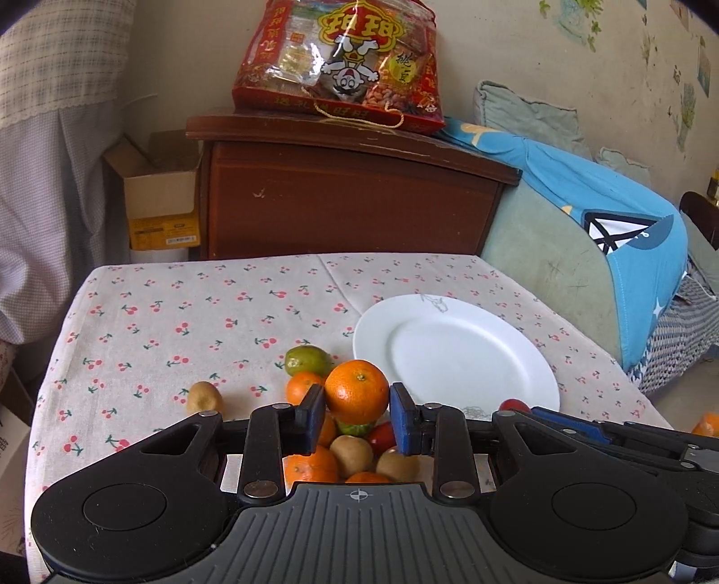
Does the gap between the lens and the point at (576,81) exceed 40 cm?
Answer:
yes
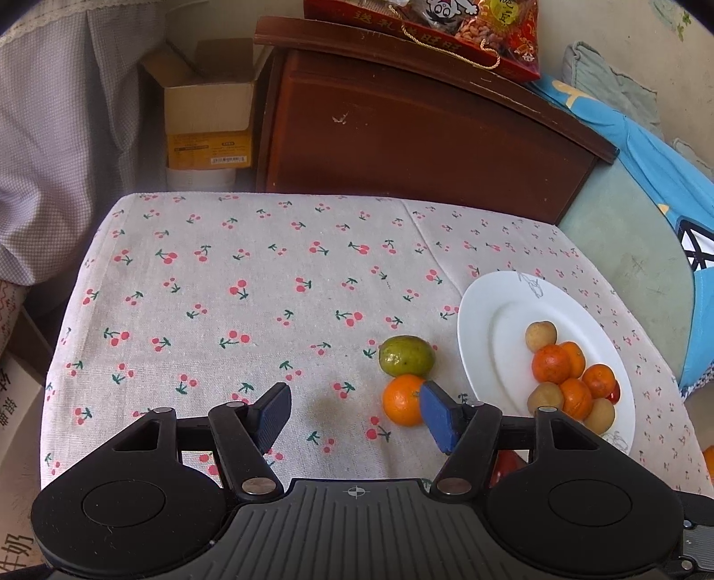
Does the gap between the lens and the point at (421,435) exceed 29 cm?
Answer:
no
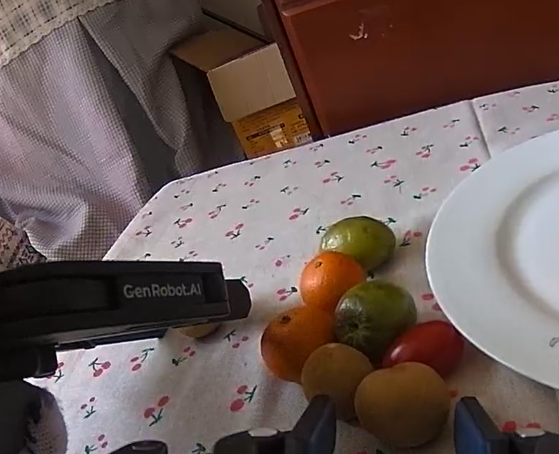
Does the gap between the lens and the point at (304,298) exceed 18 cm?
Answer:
yes
